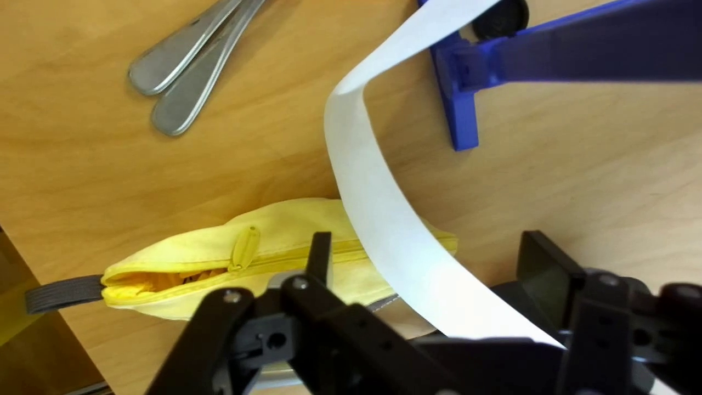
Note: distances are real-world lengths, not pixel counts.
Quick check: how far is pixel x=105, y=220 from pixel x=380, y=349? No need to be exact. About 264 mm.
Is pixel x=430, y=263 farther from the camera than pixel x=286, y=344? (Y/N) Y.
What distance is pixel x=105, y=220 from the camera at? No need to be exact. Somewhere near 279 mm.
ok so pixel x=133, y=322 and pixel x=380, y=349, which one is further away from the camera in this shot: Pixel x=133, y=322 is the farther one.
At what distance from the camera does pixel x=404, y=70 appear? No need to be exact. That's 247 mm.
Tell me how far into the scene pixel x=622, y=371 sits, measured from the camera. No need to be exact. Pixel x=622, y=371 sits about 76 mm away.
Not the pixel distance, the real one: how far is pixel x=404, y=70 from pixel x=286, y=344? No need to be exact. Around 186 mm, point to point.
